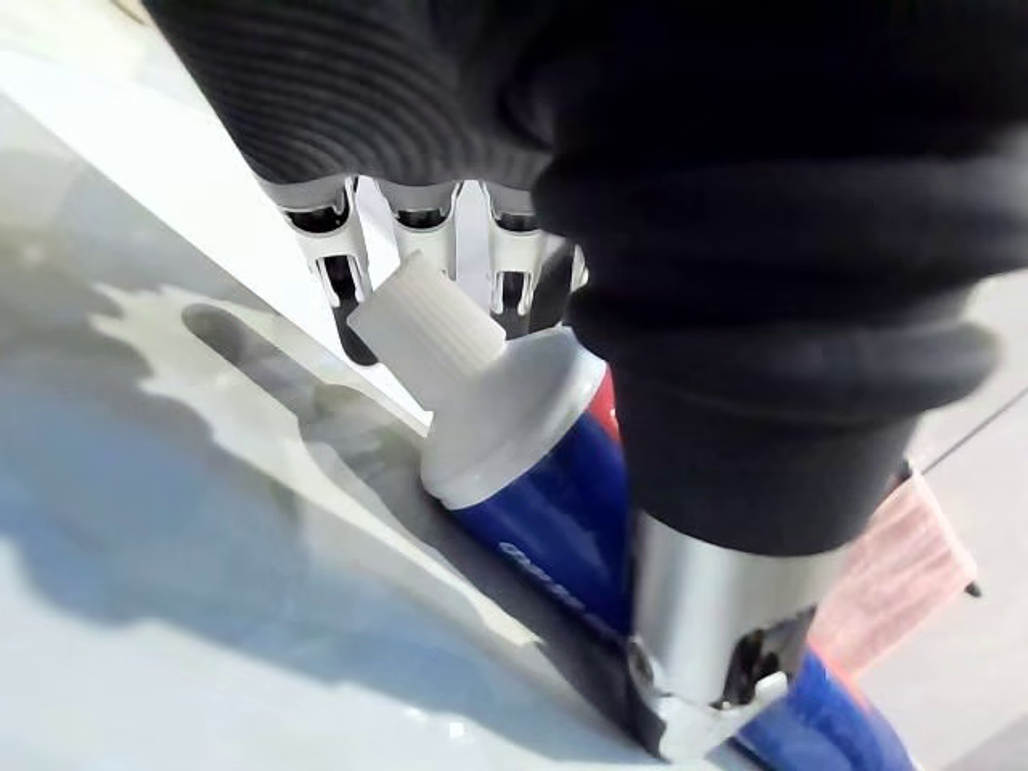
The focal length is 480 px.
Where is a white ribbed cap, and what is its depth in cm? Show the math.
Location: (426, 330)
Edges: (389, 367), (464, 295)
Apparent span = sqrt((464 - 389)^2 + (367 - 295)^2) = 104 px
True span ≈ 2.0 cm
Distance = focal length * true span / apparent span = 480 * 2.0 / 104 = 9.2 cm
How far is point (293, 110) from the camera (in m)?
0.065
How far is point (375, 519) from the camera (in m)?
0.081
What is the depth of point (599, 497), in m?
0.081
